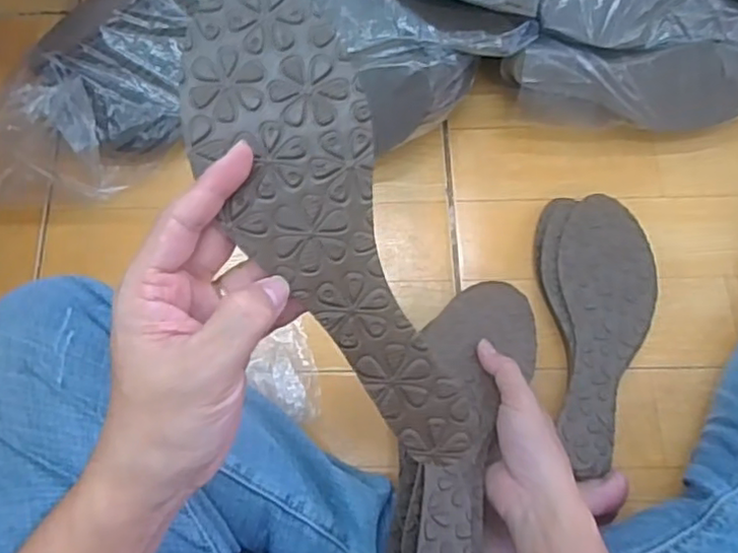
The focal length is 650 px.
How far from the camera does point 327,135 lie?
276mm

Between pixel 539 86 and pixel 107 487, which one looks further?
pixel 539 86

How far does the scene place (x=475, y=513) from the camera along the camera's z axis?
47.5cm

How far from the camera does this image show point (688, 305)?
622 mm

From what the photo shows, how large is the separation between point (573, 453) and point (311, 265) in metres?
0.353

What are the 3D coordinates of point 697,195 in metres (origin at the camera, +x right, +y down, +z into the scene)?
(0.313, -0.080, 0.643)

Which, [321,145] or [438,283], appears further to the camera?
[438,283]

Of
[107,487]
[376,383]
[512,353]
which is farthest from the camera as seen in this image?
[512,353]

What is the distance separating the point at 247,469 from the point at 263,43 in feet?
1.071

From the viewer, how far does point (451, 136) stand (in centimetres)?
65.7

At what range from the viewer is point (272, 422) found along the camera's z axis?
52.7cm

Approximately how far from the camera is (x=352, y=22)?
561mm

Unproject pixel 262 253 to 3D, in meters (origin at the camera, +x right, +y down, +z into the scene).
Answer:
(-0.047, -0.011, 0.280)

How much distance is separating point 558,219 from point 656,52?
0.567 ft

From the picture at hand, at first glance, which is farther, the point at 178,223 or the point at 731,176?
the point at 731,176

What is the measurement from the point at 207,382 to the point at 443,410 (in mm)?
108

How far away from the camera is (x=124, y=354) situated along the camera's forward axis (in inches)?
10.19

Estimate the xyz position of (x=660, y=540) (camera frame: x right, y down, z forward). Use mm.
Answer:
(192, 173, 469)

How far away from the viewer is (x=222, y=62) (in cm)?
27.2

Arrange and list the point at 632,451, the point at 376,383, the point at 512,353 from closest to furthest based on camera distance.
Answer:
the point at 376,383 < the point at 512,353 < the point at 632,451

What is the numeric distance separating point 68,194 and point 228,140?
42.8 centimetres

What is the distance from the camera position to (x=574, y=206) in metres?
0.602

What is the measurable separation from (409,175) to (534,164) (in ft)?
0.413
